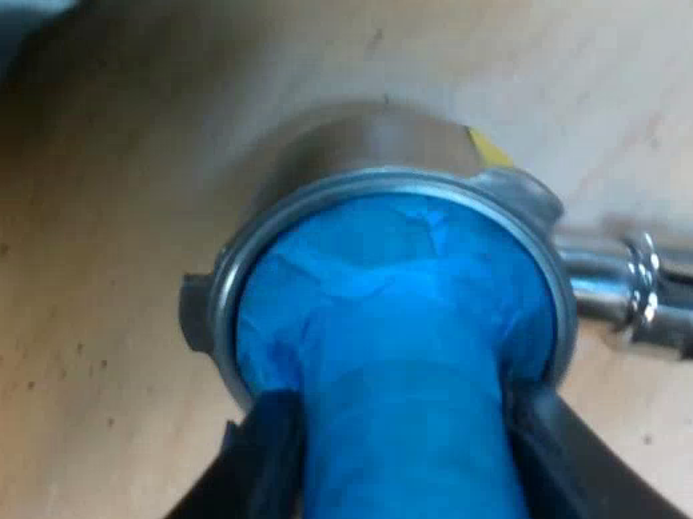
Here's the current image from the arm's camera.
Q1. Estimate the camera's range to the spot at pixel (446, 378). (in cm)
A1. 9.7 cm.

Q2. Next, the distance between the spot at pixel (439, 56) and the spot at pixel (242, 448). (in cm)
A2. 9.8 cm.

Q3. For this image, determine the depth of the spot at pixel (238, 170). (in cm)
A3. 16.4 cm.

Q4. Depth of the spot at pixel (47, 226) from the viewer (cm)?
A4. 16.2 cm.

